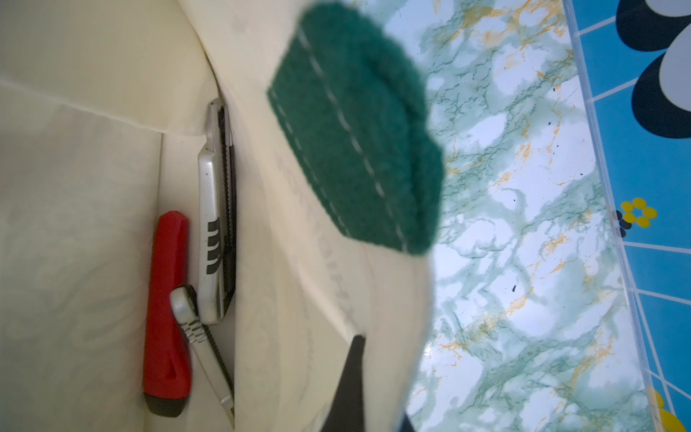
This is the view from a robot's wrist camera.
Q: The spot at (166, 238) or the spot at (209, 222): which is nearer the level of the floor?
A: The spot at (166, 238)
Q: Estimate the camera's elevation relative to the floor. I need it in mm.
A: 223 mm
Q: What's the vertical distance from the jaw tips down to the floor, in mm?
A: 131 mm
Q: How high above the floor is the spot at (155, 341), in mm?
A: 26 mm
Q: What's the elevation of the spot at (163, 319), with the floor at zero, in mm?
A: 26 mm
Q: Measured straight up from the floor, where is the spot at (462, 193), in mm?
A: 0 mm
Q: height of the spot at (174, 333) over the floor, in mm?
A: 28 mm
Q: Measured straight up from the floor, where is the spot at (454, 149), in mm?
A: 0 mm
